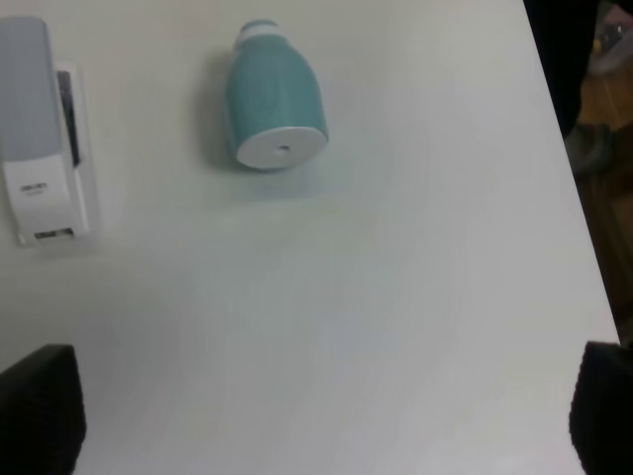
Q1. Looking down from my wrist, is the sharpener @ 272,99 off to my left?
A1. yep

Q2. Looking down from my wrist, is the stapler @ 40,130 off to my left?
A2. yep

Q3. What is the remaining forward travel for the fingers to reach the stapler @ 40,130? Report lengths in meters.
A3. Around 0.255 meters to go.

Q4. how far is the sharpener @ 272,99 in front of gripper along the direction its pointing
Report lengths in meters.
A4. 0.256 meters.

